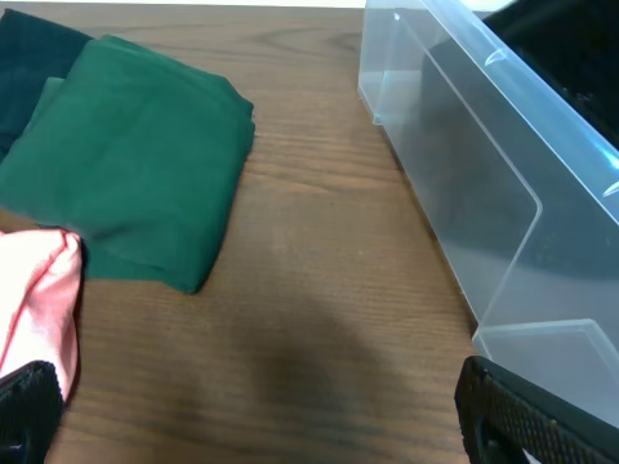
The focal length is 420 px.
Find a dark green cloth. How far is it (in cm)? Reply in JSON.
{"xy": [120, 169], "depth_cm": 23.8}
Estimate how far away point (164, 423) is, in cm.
20.7
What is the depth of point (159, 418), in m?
0.208
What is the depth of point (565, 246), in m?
0.140
